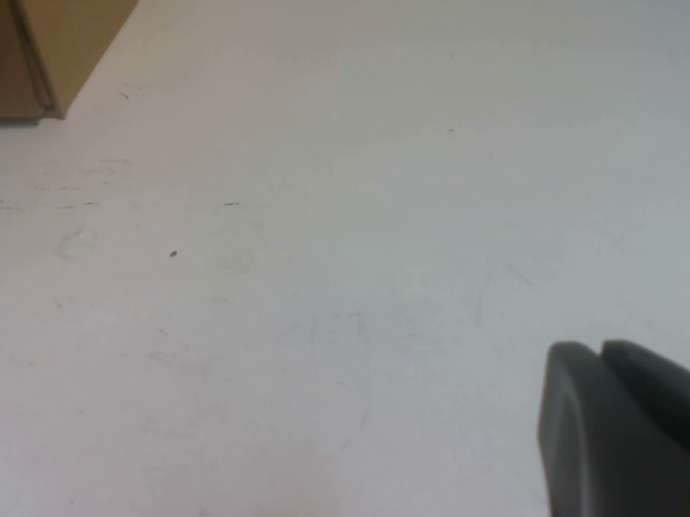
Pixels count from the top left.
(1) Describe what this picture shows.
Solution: The photo looks onto a mostly empty, pale surface with scuffs and small dark marks, with items only partly visible at two of its corners.
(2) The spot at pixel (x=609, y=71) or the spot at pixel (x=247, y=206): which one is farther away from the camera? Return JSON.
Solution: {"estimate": "spot at pixel (x=609, y=71)"}
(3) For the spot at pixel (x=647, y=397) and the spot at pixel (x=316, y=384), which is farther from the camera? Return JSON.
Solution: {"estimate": "spot at pixel (x=316, y=384)"}
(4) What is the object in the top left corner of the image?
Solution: Part of a brown cardboard box
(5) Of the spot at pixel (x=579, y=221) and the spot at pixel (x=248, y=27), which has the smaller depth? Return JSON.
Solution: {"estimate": "spot at pixel (x=579, y=221)"}
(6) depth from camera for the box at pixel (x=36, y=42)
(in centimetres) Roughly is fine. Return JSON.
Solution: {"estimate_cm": 39}
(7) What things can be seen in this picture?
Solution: A scuffed white surface, part of a brown cardboard object, and part of a dark gripper.
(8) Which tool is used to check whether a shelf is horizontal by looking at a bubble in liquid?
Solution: A spirit level
